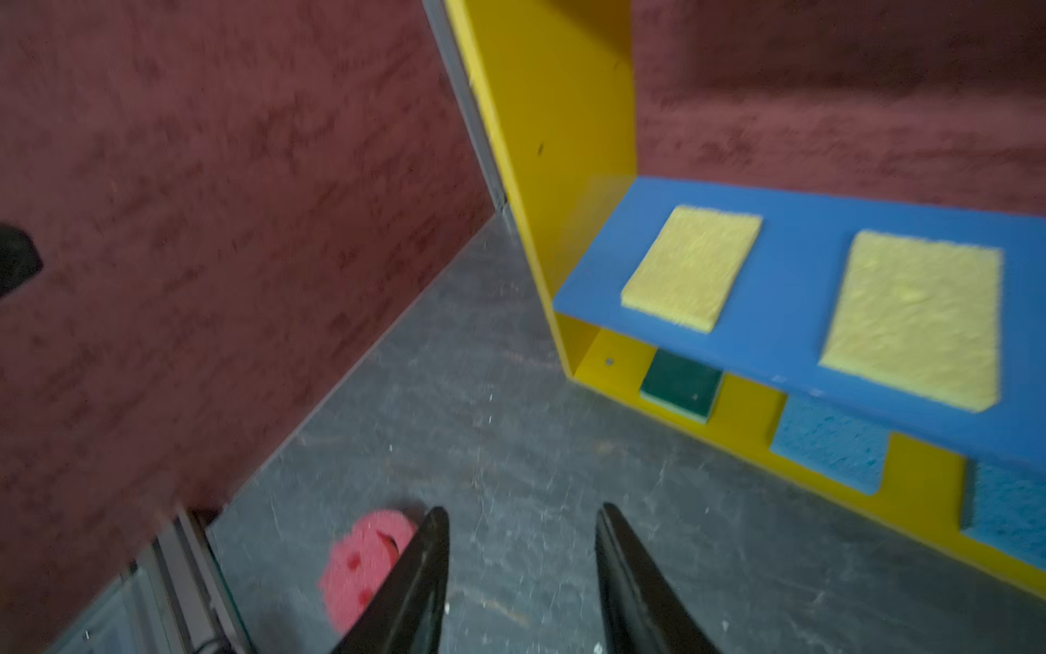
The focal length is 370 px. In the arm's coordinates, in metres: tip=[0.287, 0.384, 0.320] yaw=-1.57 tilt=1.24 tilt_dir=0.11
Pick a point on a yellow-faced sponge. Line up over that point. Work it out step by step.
Yellow-faced sponge: pixel (913, 337)
Spot straight below the gripper: (621, 636)
Offset right in the picture: about 0.221 m
Offset up in the picture: about 0.121 m
Picture right, in the arm's axes = (cos(yaw), sin(yaw)) = (cos(-1.57), sin(-1.57)) = (0.001, -1.000)
Picture up, in the arm's axes = (-sin(yaw), cos(yaw)) = (1.000, 0.001)
Move = offset right * picture right + offset up * picture up = 0.221 * (0.001, -1.000) + 0.121 * (1.000, 0.001) = (0.121, -0.221) m
New position = tip + move = (0.287, 0.384) + (0.121, -0.221) = (0.408, 0.163) m
Distance to move = sqrt(0.121^2 + (-0.221)^2) = 0.252 m
Lined up before moving (within 0.02 m)? 0.252 >= 0.02, so no
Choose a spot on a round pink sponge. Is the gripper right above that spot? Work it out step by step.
Round pink sponge: pixel (365, 555)
Spot straight below the gripper: (621, 636)
Offset right in the picture: about -0.237 m
Offset up in the picture: about 0.064 m
Picture right, in the arm's axes = (cos(yaw), sin(yaw)) = (cos(-1.57), sin(-1.57)) = (0.001, -1.000)
Picture up, in the arm's axes = (-sin(yaw), cos(yaw)) = (1.000, 0.001)
Move = offset right * picture right + offset up * picture up = -0.237 * (0.001, -1.000) + 0.064 * (1.000, 0.001) = (0.064, 0.237) m
New position = tip + move = (0.287, 0.384) + (0.064, 0.237) = (0.351, 0.621) m
Distance to move = sqrt(0.064^2 + 0.237^2) = 0.245 m
Lined up (within 0.02 m)? 0.245 >= 0.02, so no
